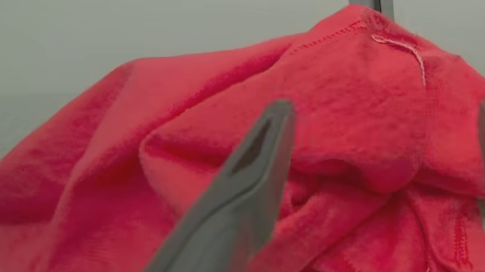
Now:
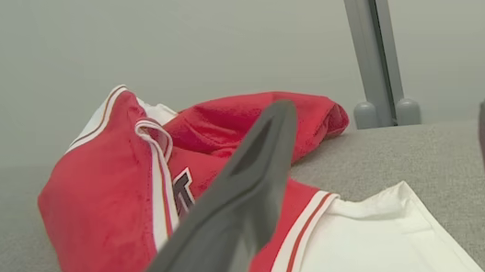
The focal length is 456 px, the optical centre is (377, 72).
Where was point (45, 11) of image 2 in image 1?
out of view
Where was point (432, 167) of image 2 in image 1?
hidden
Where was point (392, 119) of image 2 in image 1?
hidden
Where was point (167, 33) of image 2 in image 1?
out of view
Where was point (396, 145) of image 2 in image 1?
hidden
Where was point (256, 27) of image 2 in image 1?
out of view
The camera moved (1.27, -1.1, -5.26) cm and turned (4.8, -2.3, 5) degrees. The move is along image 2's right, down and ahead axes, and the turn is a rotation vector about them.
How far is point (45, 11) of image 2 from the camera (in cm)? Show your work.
Match in image 1: out of view, so can't triangulate
Estimated depth ≈ 75.7 cm
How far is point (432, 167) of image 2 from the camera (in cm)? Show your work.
Match in image 1: hidden, so can't triangulate
Estimated depth ≈ 34.2 cm
